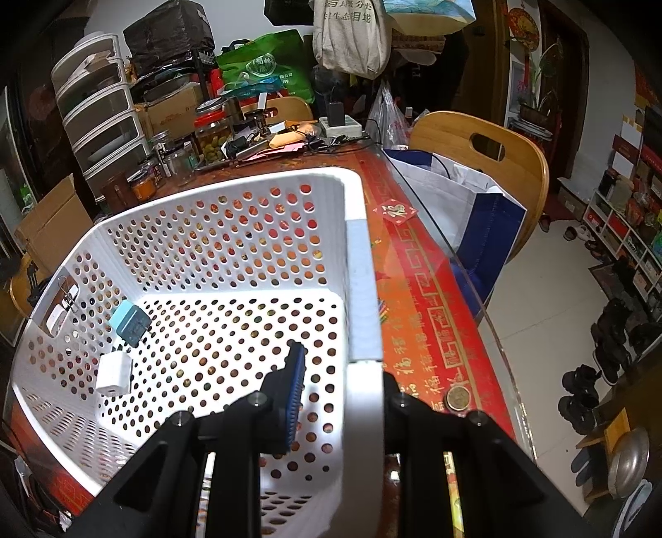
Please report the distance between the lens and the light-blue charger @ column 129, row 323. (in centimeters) approximately 21.2 cm
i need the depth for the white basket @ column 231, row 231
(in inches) approximately 8.0 in
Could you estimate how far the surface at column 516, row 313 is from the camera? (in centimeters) approximately 102.5 cm
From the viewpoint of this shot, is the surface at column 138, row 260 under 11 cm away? no
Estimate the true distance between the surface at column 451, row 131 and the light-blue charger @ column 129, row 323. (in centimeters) approximately 71.6 cm
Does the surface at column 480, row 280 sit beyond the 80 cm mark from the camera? no
